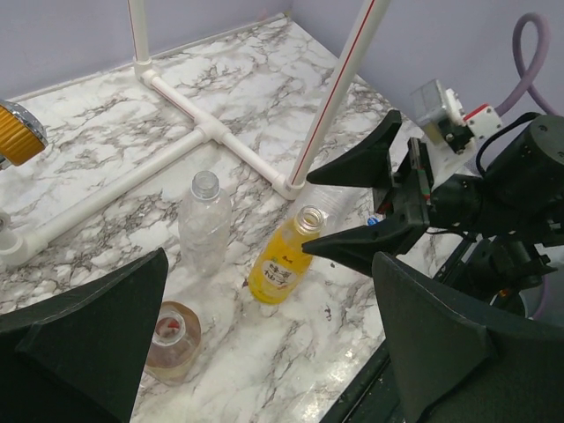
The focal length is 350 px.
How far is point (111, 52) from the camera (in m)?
0.670
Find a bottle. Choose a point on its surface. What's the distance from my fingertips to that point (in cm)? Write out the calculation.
Where the fingertips would meet: pixel (269, 259), depth ~ 14.9 cm
Bottle: pixel (280, 266), depth ~ 41.7 cm
Forward = object depth - fingertip depth = 41.7 - 14.9 = 26.8 cm
Right of the fingertips ~ 0.2 cm
Down from the fingertips ~ 4.2 cm
Distance = sqrt(forward**2 + right**2 + down**2) = sqrt(26.8**2 + 0.2**2 + 4.2**2) = 27.1 cm
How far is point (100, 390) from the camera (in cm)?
9.6
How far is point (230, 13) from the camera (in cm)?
81.6
